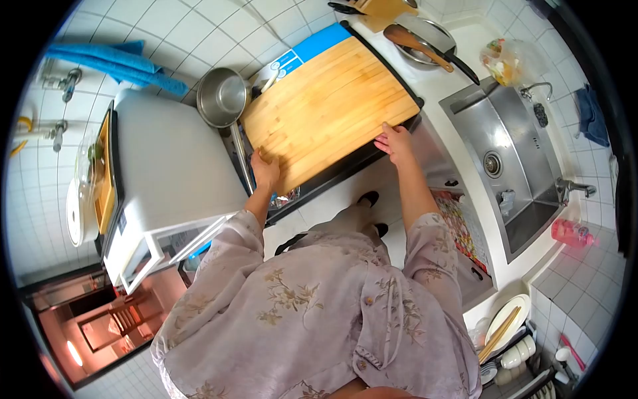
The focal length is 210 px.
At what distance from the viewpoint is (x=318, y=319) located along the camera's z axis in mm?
183

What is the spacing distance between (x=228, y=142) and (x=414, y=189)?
1.894 ft

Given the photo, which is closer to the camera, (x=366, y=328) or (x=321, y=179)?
(x=366, y=328)

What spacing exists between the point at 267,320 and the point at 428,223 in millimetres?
294

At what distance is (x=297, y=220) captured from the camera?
148.4cm

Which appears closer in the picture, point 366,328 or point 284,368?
point 284,368

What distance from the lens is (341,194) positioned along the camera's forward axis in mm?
1280

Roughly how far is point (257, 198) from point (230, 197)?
0.578ft

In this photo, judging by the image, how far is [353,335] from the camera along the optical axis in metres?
0.194

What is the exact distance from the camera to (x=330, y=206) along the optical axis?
1.338 metres

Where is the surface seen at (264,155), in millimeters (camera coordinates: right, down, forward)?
(-160, -147, 564)

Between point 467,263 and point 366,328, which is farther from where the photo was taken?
point 467,263

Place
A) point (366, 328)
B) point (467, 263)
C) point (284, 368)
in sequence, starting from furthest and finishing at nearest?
point (467, 263) → point (366, 328) → point (284, 368)

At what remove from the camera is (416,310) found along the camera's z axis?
0.211 m

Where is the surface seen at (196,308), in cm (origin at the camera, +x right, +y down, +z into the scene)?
(-13.7, 11.3, 17.6)

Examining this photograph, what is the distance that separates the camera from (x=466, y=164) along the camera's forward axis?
46.2 centimetres

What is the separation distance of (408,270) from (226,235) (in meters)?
0.352

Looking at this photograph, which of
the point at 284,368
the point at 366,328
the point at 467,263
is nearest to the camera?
the point at 284,368

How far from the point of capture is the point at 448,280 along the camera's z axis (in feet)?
0.853

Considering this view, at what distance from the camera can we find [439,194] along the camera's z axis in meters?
0.924

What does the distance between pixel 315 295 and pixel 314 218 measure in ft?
3.960

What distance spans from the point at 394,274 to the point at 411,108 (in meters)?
0.403

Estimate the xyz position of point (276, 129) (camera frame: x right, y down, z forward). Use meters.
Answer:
(-0.123, -0.220, 0.545)
